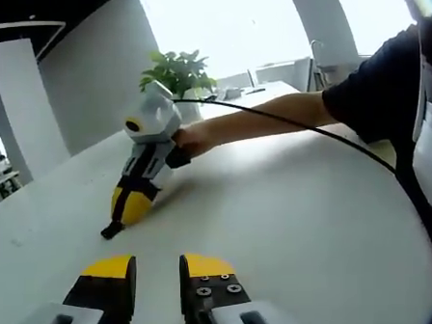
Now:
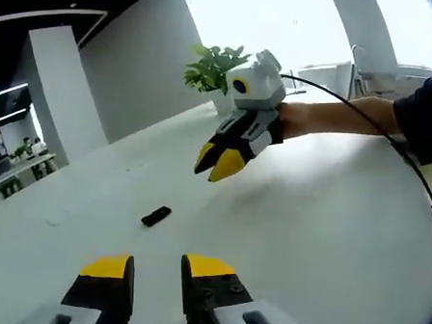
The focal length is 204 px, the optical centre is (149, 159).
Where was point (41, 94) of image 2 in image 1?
[2, 110]
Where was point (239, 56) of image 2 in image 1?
[195, 60]
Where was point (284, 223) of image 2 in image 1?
[245, 221]
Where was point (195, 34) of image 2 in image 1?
[152, 40]
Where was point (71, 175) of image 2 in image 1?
[37, 192]
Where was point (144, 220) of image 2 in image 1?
[103, 233]
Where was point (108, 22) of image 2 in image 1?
[66, 33]
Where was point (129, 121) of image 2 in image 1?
[90, 131]
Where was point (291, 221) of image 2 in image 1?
[251, 218]
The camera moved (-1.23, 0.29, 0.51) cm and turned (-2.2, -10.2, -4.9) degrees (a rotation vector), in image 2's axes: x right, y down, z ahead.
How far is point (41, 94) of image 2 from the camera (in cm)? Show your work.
In image 1: (2, 110)
Lens distortion: too large to triangulate
Depth by eye ≈ 302.7 cm
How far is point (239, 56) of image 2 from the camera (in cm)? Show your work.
In image 1: (195, 60)
Lens distortion: too large to triangulate
Depth by eye ≈ 84.0 cm
